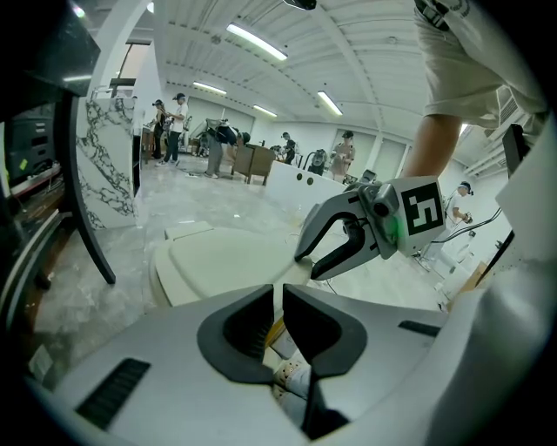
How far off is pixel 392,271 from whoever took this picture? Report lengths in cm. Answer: 116.3 cm.
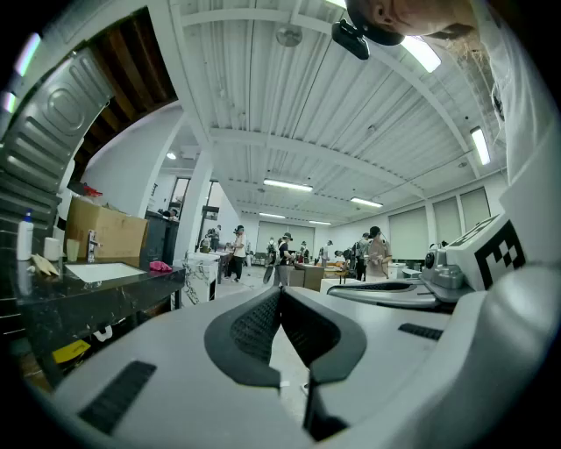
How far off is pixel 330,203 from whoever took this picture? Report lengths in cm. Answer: 445.3 cm.
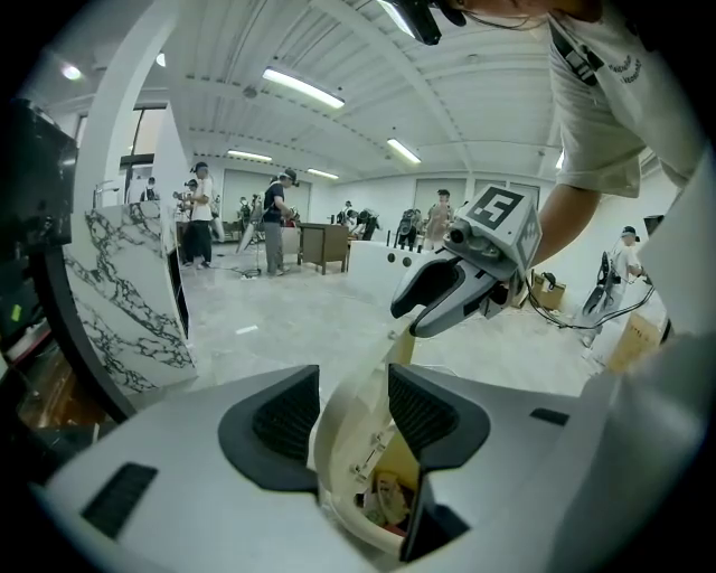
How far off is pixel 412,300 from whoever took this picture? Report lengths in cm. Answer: 20.1 cm.
